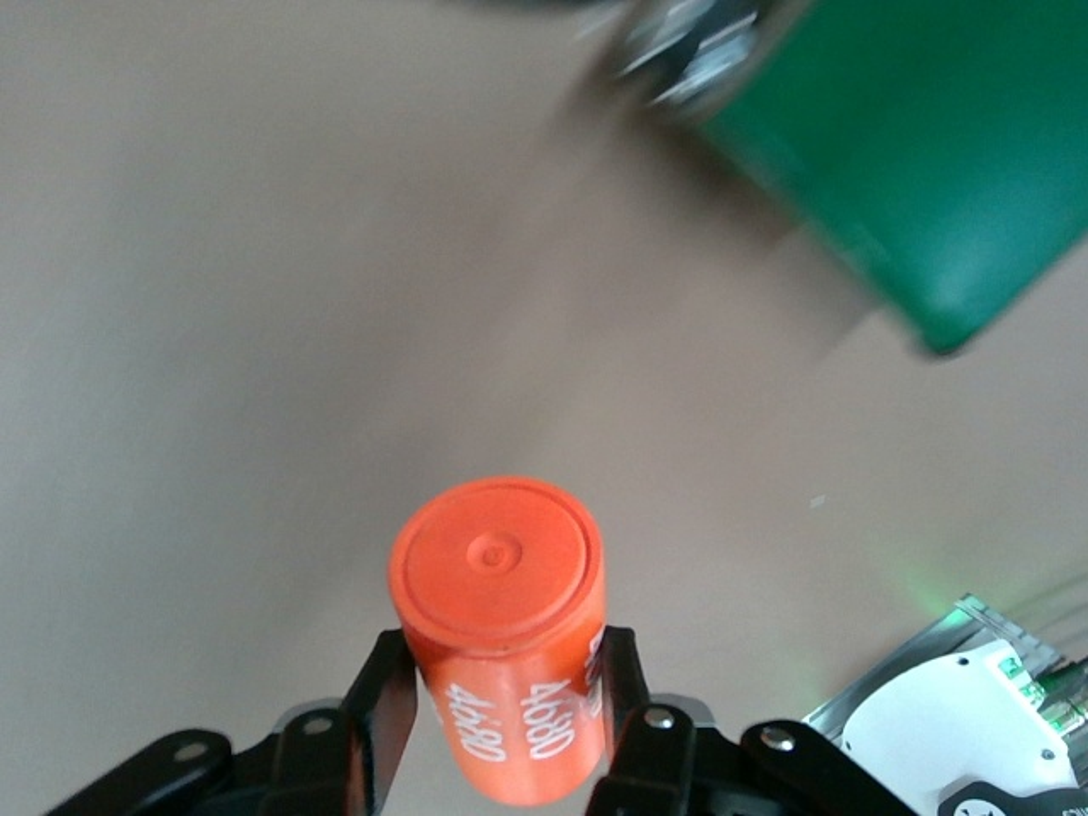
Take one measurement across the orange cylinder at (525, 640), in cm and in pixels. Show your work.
Actual size ~ 4.1 cm
Edge pixels: (411, 645), (603, 638)
Size in pixels = sqrt((603 - 411)**2 + (645 - 638)**2) = 192 px
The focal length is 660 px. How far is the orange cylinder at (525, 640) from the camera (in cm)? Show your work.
Depth = focal length * actual size / size in pixels = 660 * 4.1 / 192 = 14.1 cm
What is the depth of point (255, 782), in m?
0.107
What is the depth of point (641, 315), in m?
0.300
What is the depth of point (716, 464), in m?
0.363
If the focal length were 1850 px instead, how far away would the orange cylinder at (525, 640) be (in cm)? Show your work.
Depth = focal length * actual size / size in pixels = 1850 * 4.1 / 192 = 39.5 cm
